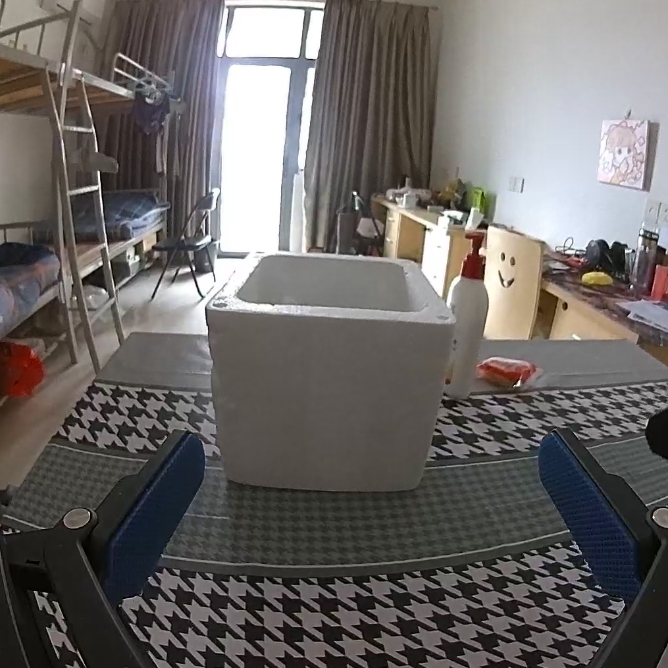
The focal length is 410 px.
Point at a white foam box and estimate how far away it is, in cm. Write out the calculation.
Position in the image: (328, 382)
Edges: (211, 366), (444, 379)
Span in pixels = sqrt((444 - 211)^2 + (379 - 366)^2) = 233 px
True span: about 16.2 cm
Depth = focal length * true span / span in pixels = 410 * 16.2 / 233 = 28.5 cm
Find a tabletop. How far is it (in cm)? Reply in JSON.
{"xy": [368, 613], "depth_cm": 20.9}
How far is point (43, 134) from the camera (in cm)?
217.7
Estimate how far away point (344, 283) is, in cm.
40.3
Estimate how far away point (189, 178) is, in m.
3.259
